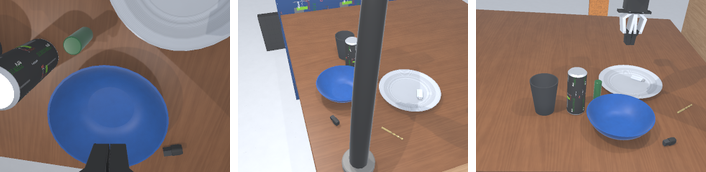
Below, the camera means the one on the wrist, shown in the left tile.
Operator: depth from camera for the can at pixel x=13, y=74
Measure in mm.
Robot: 233 millimetres
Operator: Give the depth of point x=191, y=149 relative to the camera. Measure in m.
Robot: 0.404 metres
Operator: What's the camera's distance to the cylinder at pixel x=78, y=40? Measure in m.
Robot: 0.265 metres
